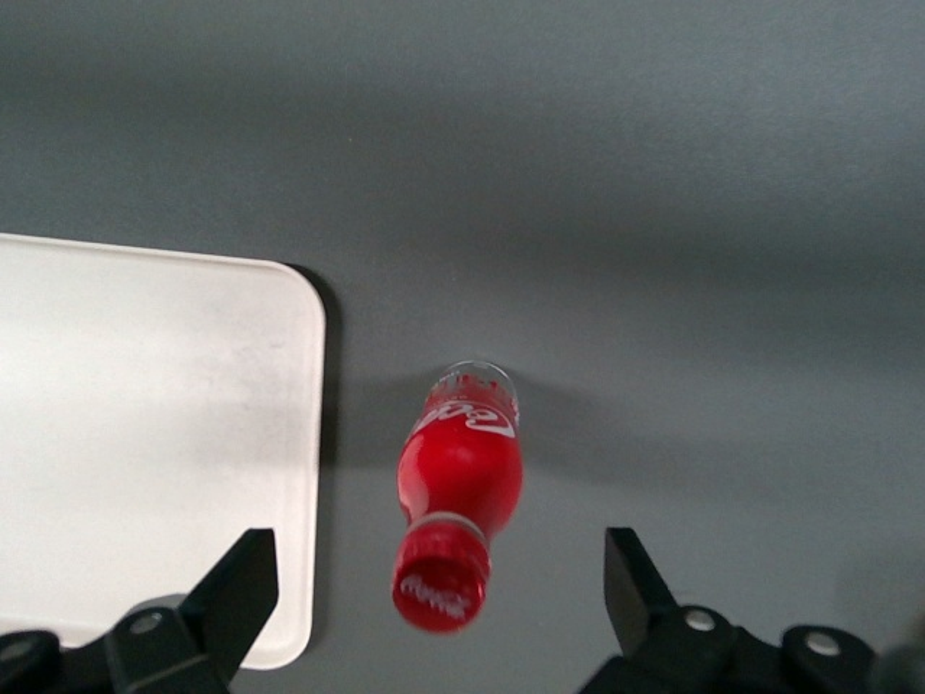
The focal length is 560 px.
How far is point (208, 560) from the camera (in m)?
0.353
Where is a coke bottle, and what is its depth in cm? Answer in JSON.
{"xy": [460, 470], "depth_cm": 19.4}
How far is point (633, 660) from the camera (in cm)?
7.9
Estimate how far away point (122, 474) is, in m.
0.343
